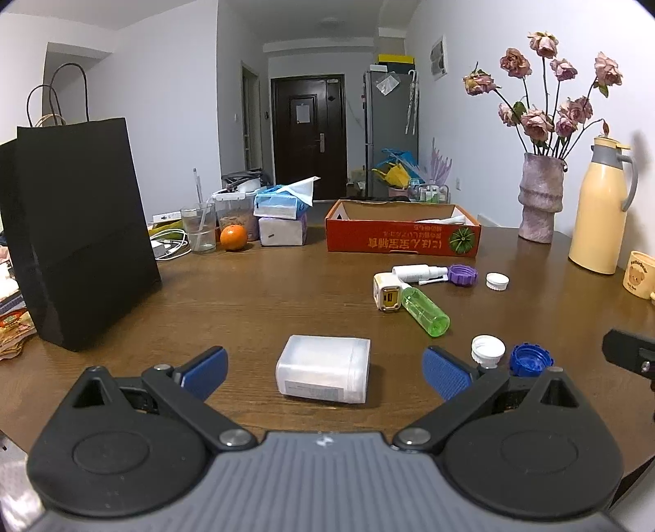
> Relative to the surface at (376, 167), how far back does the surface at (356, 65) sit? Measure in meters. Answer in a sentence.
It's 1.07 m farther away.
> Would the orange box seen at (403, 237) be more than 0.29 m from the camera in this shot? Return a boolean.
true
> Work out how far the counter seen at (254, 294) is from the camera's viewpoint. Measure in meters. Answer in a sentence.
It's roughly 0.49 m from the lens.
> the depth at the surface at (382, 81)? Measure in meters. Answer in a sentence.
It's 2.71 m away.
